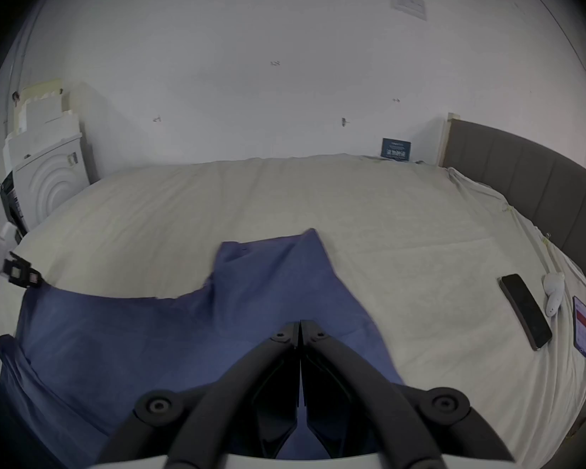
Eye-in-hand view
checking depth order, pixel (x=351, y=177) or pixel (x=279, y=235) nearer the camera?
pixel (x=279, y=235)
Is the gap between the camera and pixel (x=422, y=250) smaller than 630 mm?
Yes
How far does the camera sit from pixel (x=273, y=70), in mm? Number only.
738
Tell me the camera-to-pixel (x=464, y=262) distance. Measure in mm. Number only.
278
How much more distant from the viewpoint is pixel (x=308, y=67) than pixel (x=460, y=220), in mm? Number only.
341
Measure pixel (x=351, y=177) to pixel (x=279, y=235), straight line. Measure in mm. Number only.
383
